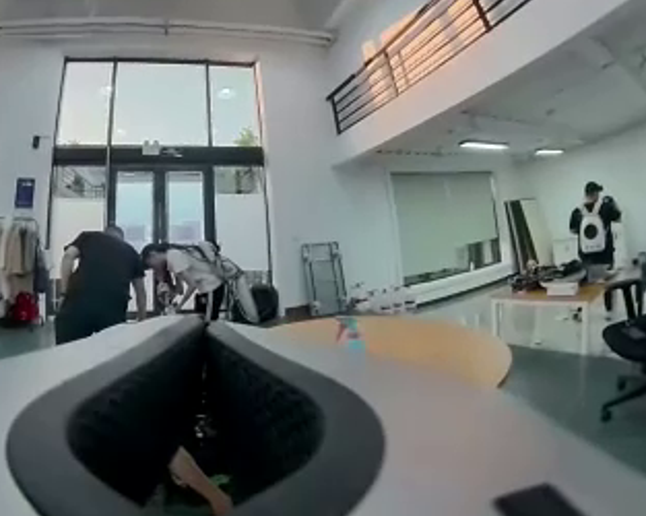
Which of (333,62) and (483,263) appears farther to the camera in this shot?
(483,263)

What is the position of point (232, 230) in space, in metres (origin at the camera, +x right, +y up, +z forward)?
(-1.364, 0.396, 4.693)

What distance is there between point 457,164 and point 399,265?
2671 millimetres

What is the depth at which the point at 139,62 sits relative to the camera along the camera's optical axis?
3819 mm

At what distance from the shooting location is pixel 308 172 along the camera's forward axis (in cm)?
498.7

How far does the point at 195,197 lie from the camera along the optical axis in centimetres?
440.2

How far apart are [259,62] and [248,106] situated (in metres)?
0.800

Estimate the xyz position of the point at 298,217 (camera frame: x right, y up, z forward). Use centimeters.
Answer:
(-36.8, 61.3, 492.7)

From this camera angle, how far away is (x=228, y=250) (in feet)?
15.332

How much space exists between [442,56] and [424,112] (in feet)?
2.315

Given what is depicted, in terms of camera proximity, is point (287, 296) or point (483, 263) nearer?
point (287, 296)

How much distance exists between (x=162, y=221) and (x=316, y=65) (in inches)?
153.62

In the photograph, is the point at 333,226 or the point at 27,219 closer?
the point at 27,219

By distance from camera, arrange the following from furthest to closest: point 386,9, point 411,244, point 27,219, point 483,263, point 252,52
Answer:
1. point 483,263
2. point 411,244
3. point 252,52
4. point 386,9
5. point 27,219

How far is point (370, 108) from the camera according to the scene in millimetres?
4368

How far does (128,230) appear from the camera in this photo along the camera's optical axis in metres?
3.978

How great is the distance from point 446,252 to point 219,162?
4796 mm

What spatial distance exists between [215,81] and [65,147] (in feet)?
9.087

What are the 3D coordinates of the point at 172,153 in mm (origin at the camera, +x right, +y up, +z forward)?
(-2220, 1525, 4136)

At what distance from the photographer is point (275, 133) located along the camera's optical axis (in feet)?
15.506

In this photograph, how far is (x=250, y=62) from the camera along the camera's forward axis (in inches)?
185.69

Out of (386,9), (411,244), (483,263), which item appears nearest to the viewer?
(386,9)

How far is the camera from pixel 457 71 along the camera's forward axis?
285.8 cm
